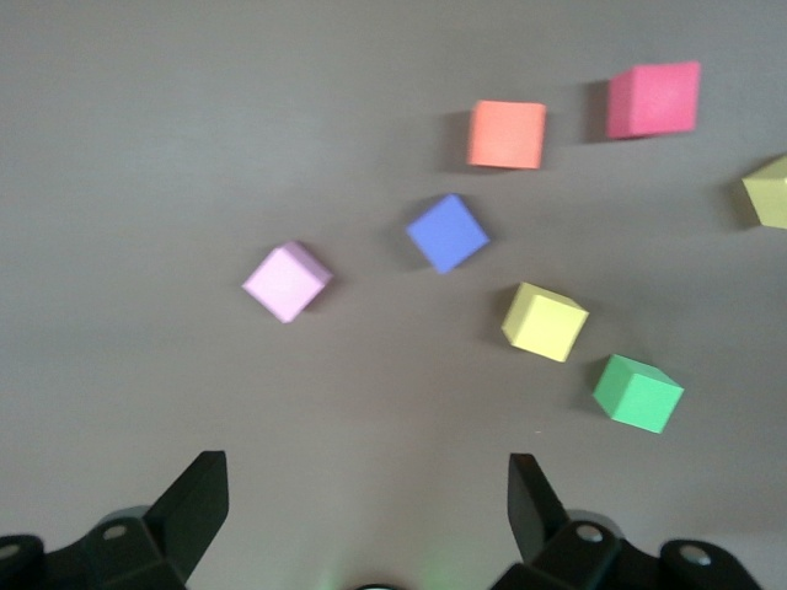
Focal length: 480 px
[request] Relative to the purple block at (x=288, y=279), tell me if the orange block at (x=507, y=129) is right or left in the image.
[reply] right
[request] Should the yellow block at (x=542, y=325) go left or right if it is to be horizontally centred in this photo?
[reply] left
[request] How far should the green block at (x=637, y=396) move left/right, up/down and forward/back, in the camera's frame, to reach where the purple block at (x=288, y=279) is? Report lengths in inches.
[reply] left by 15.2 inches; up by 5.1 inches; back by 0.6 inches
